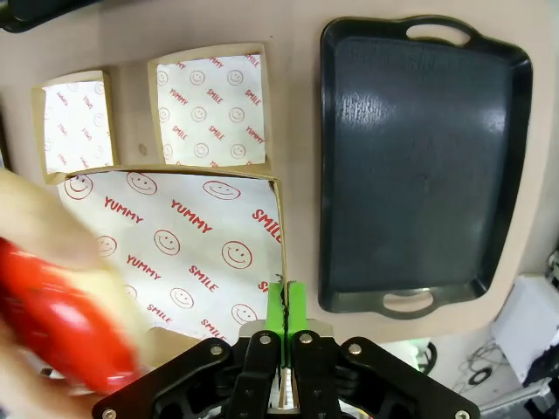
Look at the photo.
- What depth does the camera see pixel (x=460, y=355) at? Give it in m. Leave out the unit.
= 1.812
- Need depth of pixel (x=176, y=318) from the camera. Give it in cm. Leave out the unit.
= 17.0
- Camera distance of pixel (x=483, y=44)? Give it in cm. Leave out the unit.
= 28.9
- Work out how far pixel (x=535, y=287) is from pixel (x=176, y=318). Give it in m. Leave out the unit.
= 2.051
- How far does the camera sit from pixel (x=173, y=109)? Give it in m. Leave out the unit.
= 0.351
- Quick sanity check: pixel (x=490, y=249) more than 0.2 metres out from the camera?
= yes
